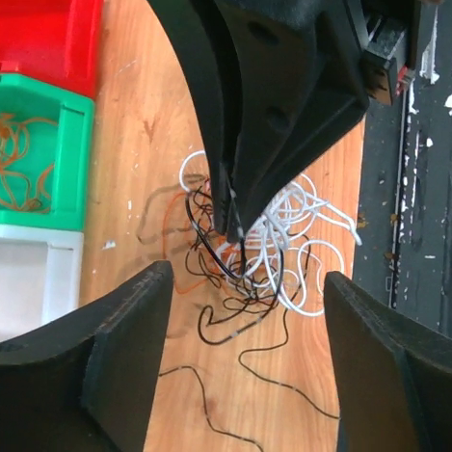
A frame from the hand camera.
Horizontally, the red bin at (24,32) is offset from the gripper to the left.
For the fingertips to be even with the red bin, the arm must advance 0.33 m.
